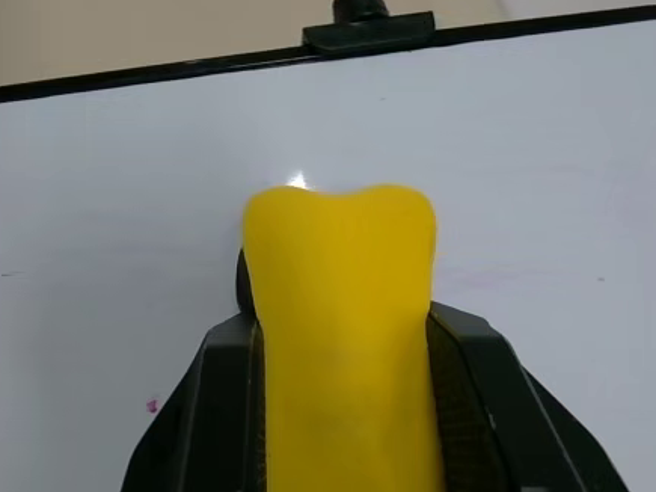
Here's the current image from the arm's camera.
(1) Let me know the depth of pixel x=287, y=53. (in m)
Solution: 0.139 m
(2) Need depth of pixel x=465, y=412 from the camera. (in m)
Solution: 0.075 m
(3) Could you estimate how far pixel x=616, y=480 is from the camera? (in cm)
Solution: 6.4 cm
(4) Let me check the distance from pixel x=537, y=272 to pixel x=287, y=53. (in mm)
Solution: 73 mm
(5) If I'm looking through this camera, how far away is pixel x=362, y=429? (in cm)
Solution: 8.5 cm
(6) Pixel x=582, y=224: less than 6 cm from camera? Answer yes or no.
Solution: no
